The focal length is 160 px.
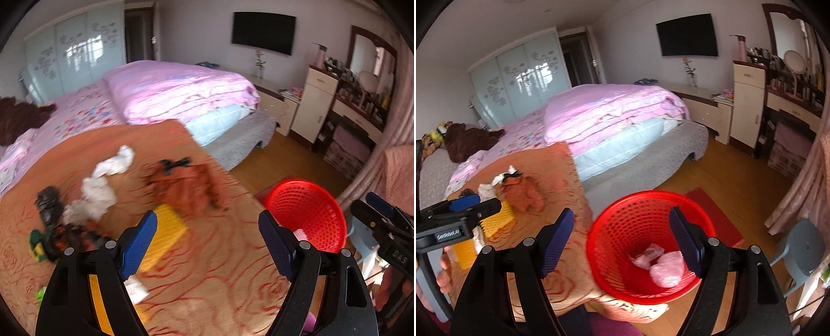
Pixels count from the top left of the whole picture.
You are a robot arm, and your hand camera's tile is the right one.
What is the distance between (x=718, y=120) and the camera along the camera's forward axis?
1.222 meters

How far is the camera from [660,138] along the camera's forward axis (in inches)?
37.88

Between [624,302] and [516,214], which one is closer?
[624,302]

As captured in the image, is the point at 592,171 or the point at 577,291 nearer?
the point at 577,291

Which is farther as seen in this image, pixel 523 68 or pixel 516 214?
pixel 523 68

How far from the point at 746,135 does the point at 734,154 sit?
21.0cm

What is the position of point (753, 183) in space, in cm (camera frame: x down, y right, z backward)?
(9.5, 94.3, -84.5)

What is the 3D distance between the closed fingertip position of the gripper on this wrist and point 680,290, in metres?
0.140

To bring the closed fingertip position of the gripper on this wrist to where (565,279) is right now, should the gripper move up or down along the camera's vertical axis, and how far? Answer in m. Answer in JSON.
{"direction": "down", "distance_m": 0.093}

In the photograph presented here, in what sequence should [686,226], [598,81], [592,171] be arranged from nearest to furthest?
[686,226] < [592,171] < [598,81]

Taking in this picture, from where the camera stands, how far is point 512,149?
93.5cm

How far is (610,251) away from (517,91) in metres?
3.818

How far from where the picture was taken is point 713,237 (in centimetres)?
7.3

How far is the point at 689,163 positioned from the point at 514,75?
3739 millimetres

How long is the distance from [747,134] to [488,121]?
447.8 centimetres

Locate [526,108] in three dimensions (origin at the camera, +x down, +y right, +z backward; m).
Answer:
(-1.415, -2.157, -2.967)

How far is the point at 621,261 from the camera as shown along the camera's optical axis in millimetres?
343

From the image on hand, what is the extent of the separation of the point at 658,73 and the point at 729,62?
49.54 inches

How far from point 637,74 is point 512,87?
269.1 cm

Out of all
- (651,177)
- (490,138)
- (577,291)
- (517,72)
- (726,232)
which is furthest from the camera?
(517,72)

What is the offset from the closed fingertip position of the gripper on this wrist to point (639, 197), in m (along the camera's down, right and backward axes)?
(0.016, 0.034, -0.171)

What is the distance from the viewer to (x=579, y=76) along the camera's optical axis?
3.435m

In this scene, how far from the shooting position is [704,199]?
464mm

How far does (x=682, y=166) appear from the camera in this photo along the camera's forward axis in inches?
44.86

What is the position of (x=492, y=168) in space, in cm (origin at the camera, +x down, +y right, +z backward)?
(-0.8, -49.0, -46.3)

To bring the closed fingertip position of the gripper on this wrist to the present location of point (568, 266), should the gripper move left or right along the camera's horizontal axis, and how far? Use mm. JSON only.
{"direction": "left", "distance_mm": 65}

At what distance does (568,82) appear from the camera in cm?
310.8
